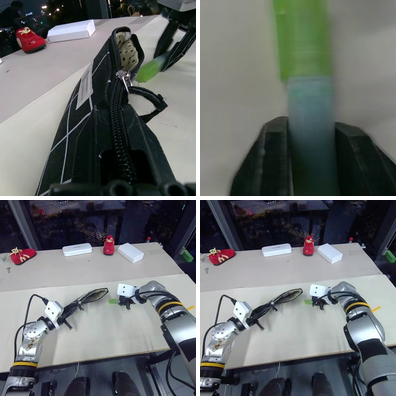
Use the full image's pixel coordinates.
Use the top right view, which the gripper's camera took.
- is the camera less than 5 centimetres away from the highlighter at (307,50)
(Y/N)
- N
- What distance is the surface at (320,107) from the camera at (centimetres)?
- Roughly 9.0 centimetres
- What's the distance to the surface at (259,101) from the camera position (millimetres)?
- Roughly 111 millimetres
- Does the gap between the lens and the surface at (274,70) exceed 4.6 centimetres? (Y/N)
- Y
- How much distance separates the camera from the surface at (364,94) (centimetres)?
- Roughly 11.9 centimetres
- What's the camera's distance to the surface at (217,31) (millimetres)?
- Roughly 109 millimetres
